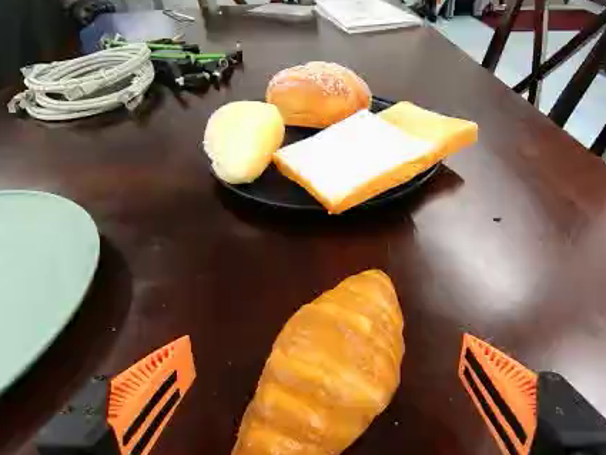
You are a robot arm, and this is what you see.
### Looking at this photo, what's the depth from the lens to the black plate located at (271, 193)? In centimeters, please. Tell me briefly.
32.3 centimetres or so.

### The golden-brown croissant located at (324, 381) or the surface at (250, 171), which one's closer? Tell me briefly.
The golden-brown croissant located at (324, 381) is nearer the lens.

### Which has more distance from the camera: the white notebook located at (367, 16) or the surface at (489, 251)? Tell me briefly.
The white notebook located at (367, 16) is farther.

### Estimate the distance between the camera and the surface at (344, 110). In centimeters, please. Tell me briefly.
The surface at (344, 110) sits about 36.9 centimetres away.

